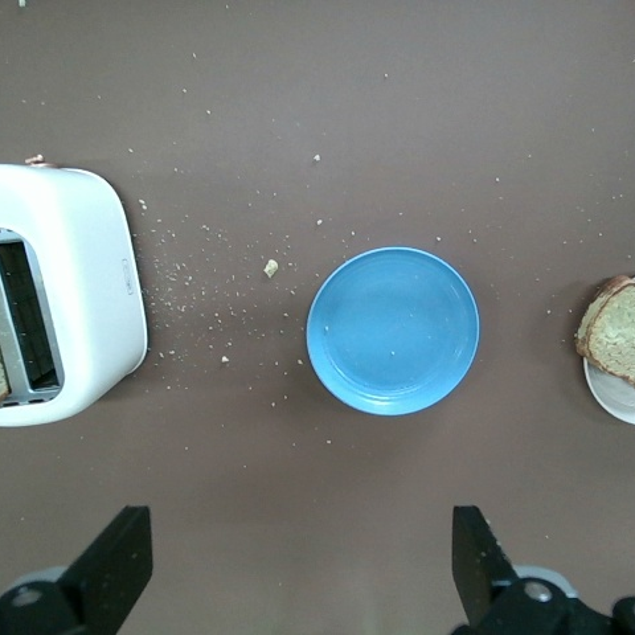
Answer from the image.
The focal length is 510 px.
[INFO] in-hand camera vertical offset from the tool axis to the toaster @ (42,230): Up: 11.5 cm.
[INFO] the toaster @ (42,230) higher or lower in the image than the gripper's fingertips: Higher.
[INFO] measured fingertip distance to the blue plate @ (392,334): 44.6 cm.
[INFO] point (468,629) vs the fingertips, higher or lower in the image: Lower.
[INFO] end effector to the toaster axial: 25.6 cm.
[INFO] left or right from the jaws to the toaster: Left.
